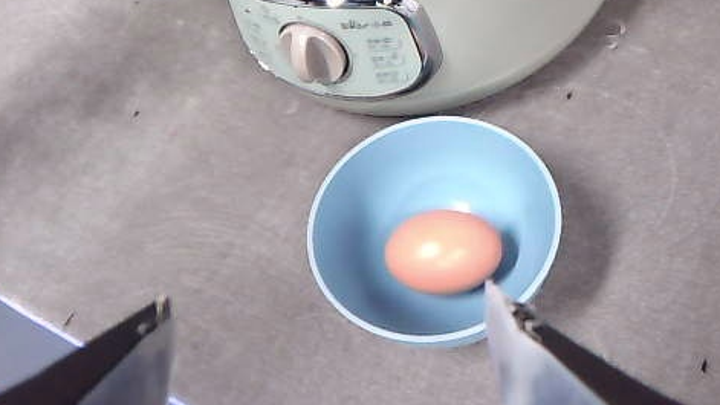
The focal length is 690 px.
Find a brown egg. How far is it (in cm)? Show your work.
Pixel: (445, 251)
Edge pixels: (384, 252), (502, 252)
Span in pixels = 502 - 384 = 118 px
Physical span ≈ 5.8 cm
Distance from the camera = focal length × physical span / span in pixels = 690 × 5.8 / 118 = 33.9 cm
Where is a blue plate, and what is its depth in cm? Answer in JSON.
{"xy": [355, 262], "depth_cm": 35.9}
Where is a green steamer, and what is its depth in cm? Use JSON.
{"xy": [508, 19], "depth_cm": 35.0}
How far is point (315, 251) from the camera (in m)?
0.34
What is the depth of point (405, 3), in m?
0.33
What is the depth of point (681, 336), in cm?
31.9
